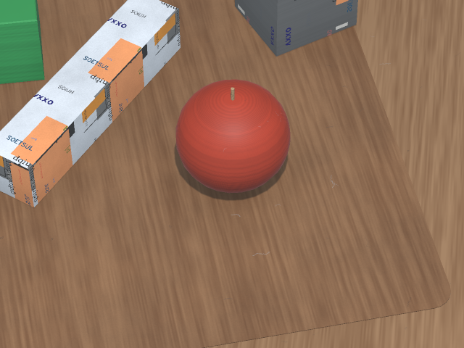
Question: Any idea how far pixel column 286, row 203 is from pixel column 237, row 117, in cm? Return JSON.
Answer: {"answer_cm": 8.2}

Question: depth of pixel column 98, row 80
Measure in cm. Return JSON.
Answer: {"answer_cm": 118.5}

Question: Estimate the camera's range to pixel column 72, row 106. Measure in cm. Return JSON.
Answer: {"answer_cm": 116.8}

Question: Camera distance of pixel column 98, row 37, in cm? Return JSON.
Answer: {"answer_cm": 121.5}

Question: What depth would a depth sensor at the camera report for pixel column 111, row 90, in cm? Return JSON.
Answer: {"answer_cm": 119.3}

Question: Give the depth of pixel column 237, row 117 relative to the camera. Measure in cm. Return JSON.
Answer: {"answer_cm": 111.9}

